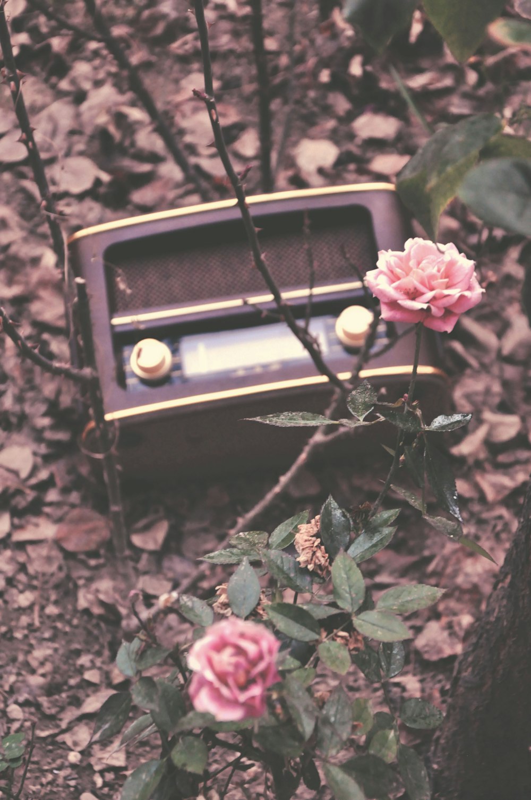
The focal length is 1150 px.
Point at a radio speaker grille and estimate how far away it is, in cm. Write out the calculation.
Location: (233, 262)
Endpoints: (109, 278), (373, 238)
Span in pixels = √((373 − 109)² + (278 − 238)²) = 267 px
True span ≈ 23.4 cm
Distance = focal length × true span ÷ span in pixels = 1150 × 23.4 ÷ 267 = 100.8 cm
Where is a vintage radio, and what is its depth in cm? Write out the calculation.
Location: (229, 324)
Endpoints: (102, 382), (409, 231)
Span in pixels = √((409 − 102)² + (382 − 231)²) = 342 px
True span ≈ 29.5 cm
Distance = focal length × true span ÷ span in pixels = 1150 × 29.5 ÷ 342 = 99.2 cm
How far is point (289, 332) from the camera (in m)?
0.987
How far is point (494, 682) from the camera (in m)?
0.767
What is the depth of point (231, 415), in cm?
96.3
